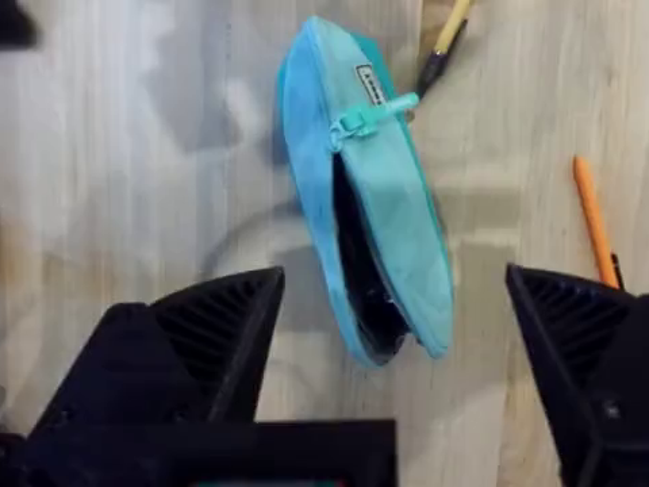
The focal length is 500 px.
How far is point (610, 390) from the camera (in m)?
0.130
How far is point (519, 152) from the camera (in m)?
0.379
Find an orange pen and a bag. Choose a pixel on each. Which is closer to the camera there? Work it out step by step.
Orange pen: pixel (609, 271), depth ≈ 38.6 cm
Bag: pixel (353, 160), depth ≈ 29.1 cm
Depths: 29.1 < 38.6
Answer: bag
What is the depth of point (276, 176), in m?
0.373
